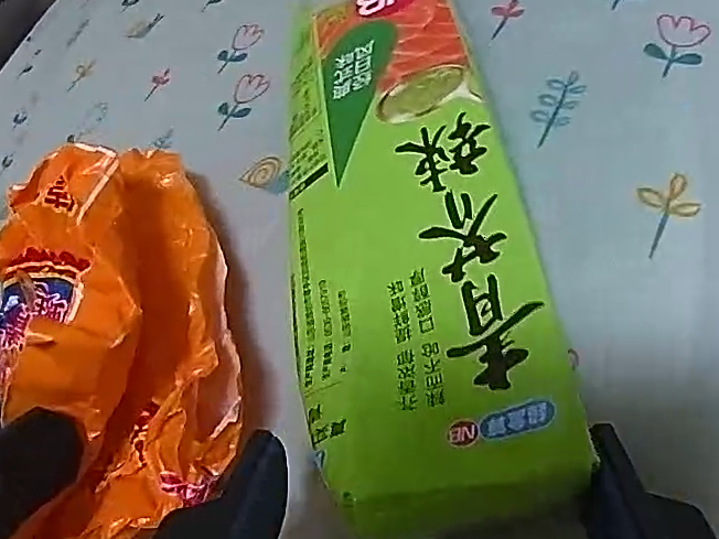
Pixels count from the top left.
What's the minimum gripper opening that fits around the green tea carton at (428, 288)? Roughly 5.2 cm.
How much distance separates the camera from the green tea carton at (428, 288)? Roughly 13.0 cm.
